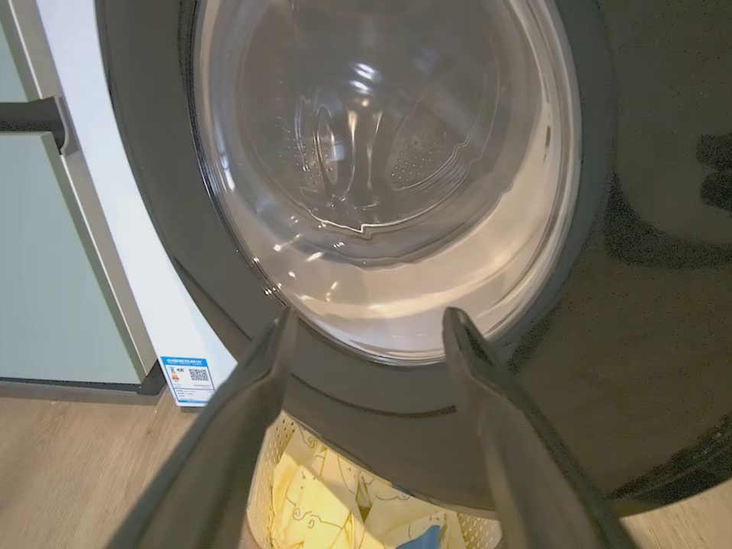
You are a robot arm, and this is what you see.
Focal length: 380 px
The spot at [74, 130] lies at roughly 35.8 centimeters from the camera.
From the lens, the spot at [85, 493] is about 53.4 centimeters away.
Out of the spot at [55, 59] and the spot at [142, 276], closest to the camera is the spot at [55, 59].
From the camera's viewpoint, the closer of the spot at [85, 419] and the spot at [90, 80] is the spot at [90, 80].
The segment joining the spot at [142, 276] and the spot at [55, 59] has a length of 24.2 centimeters.
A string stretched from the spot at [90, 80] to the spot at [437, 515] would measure 57.1 centimeters.
